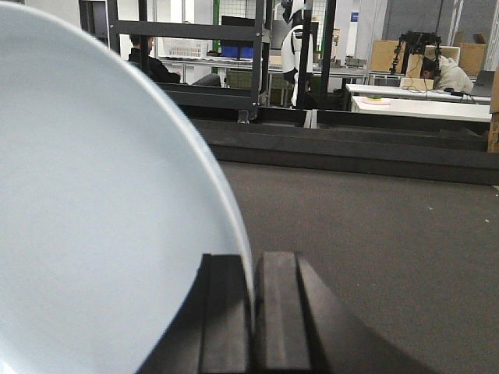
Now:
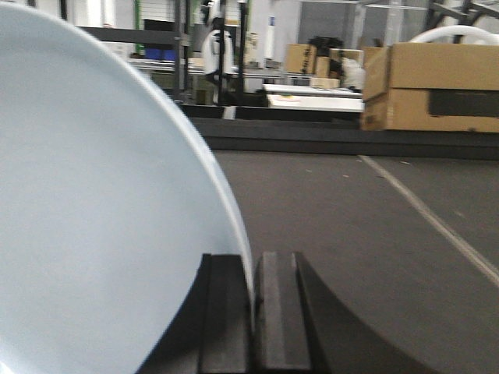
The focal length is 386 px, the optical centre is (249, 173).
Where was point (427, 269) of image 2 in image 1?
out of view
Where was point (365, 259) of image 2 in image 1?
out of view
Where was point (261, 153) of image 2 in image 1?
[355, 173]
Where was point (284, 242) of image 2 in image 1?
[412, 328]
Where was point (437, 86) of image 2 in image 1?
out of view
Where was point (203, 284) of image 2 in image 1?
on the gripper
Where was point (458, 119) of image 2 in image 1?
out of view
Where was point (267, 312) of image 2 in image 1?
on the gripper
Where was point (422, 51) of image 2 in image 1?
out of view
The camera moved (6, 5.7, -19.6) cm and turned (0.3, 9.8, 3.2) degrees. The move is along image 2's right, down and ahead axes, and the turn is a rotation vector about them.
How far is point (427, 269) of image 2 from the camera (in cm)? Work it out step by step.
In image 1: out of view, so can't triangulate
Depth ≈ 61.3 cm
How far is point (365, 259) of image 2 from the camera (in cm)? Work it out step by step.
In image 1: out of view, so can't triangulate
Depth ≈ 63.7 cm
